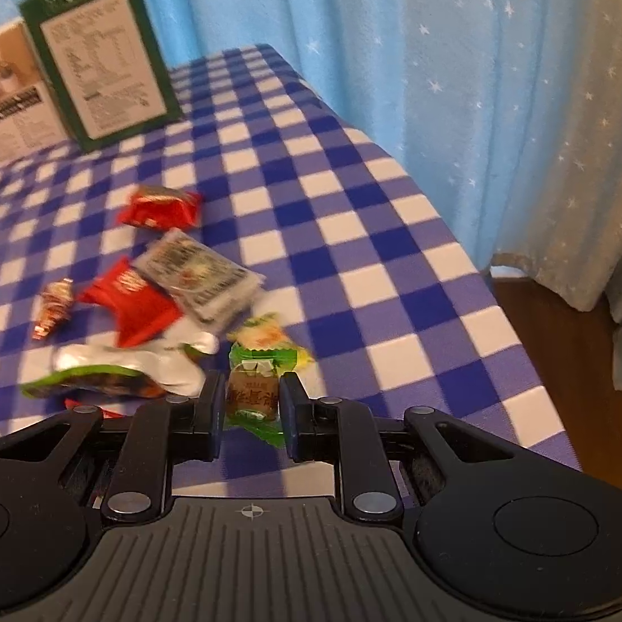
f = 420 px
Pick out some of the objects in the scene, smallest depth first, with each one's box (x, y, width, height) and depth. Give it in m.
1. brown wrapped candy: [226, 362, 53, 58]; 0.138 m
2. clear plastic snack packet: [132, 229, 132, 105]; 0.244 m
3. red candy packet: [77, 256, 106, 92]; 0.253 m
4. brown wrapped candy: [32, 278, 42, 62]; 0.279 m
5. red candy packet: [117, 186, 85, 45]; 0.307 m

